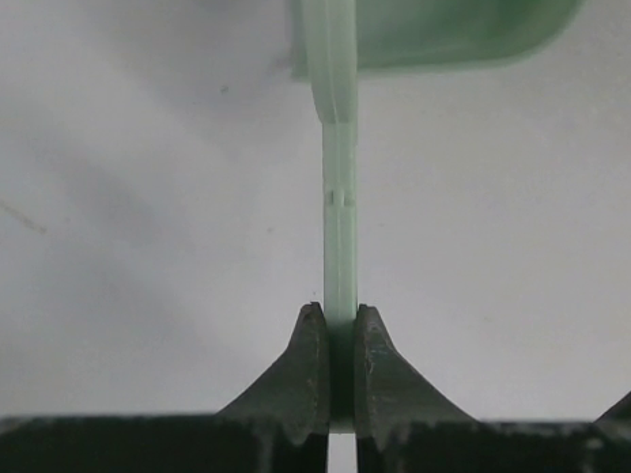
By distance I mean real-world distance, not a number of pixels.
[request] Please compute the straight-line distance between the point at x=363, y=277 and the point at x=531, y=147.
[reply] 10.6 centimeters
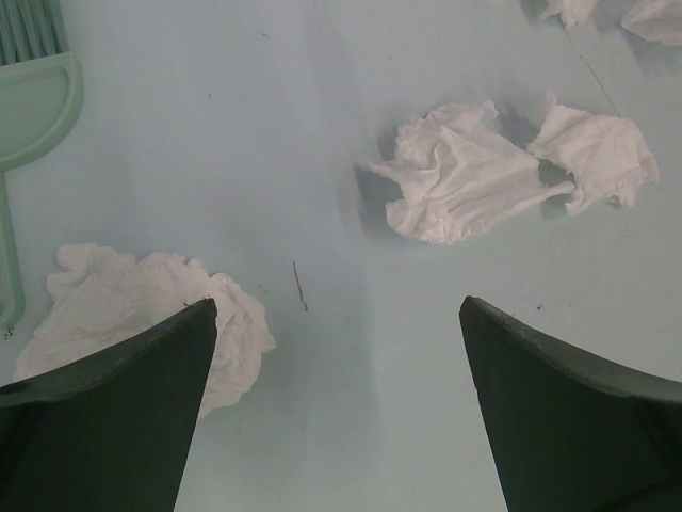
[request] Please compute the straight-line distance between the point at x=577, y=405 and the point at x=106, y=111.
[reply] 24.5 centimeters
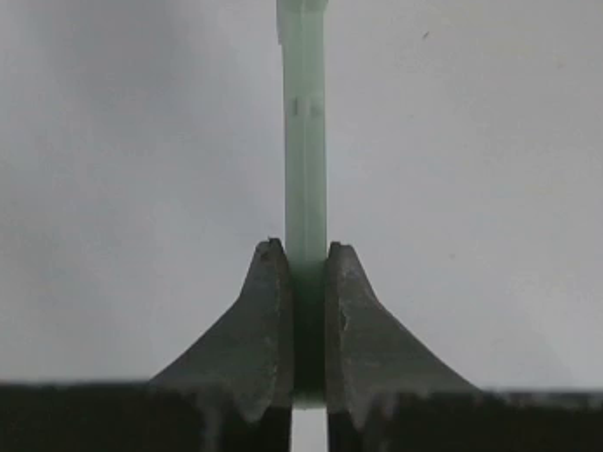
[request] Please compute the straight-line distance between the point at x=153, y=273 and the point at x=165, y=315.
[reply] 2.4 centimeters
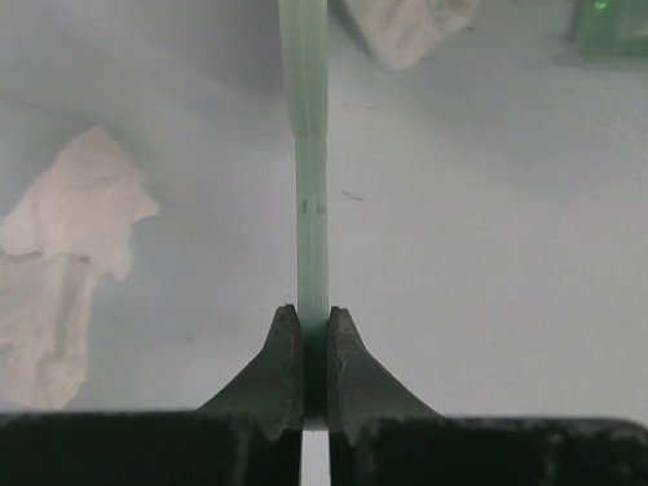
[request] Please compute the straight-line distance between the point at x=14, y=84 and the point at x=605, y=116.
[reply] 25.4 centimeters
